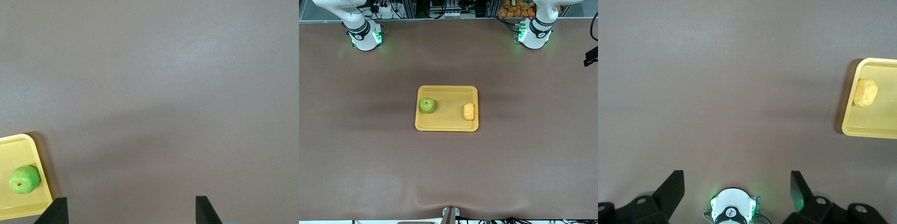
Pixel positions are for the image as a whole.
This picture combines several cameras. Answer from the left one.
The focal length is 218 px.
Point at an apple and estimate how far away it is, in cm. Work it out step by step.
Position in the image: (24, 179)
Endpoints: (24, 165), (24, 194)
Apparent span = 194 − 165 = 29 px
Physical span ≈ 8.1 cm
Depth = focal length × physical span ÷ apparent span = 218 × 8.1 ÷ 29 = 60.9 cm
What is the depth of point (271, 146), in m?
0.606
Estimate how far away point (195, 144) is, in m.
0.625
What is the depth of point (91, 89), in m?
0.624
